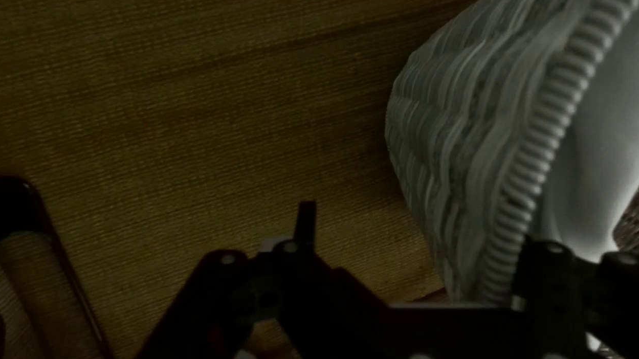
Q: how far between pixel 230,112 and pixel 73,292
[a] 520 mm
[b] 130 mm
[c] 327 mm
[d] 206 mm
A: d
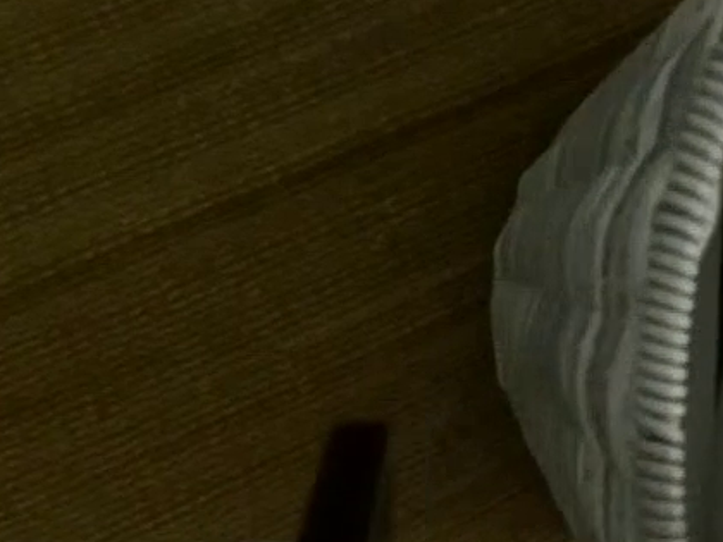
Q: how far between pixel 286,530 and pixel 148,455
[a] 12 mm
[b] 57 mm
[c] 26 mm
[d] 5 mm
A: b
